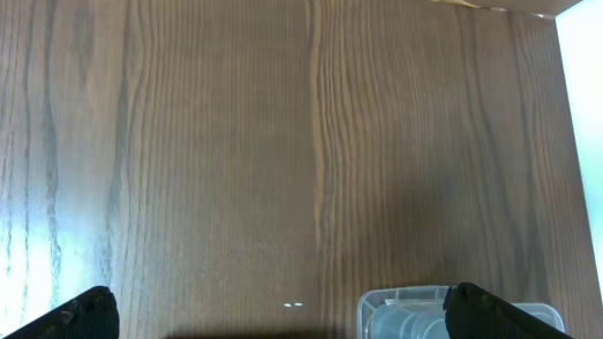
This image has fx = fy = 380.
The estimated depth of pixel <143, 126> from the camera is 0.353 metres.
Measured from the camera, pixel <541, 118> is 0.487 metres away.
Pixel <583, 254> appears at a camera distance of 0.465 metres.
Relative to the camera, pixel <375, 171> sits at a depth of 0.411 metres.
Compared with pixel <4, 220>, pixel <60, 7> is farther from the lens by 0.048 metres.
